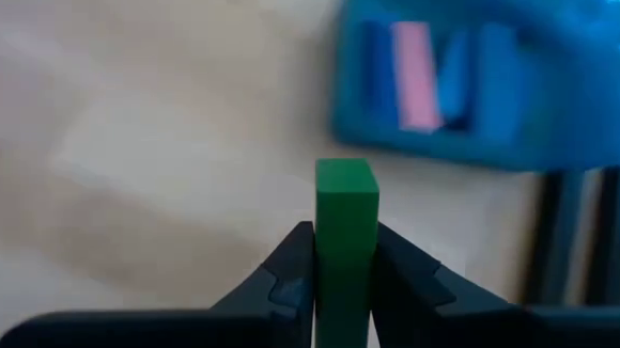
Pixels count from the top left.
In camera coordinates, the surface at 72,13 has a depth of 8.1 in.
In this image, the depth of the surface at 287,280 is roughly 2.6 in.
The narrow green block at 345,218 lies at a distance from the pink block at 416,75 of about 6.8 in.
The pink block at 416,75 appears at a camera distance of 8.9 in.
